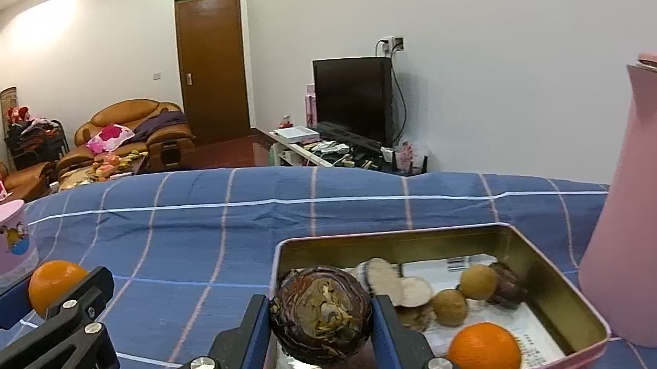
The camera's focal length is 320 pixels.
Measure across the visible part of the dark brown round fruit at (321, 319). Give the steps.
Physical span: about 3.7 cm
Opposite edges: (321, 266), (321, 366)
Apparent span = 366 - 266 = 100 px
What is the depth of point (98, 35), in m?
2.919
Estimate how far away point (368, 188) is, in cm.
31.0
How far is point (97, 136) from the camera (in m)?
2.820
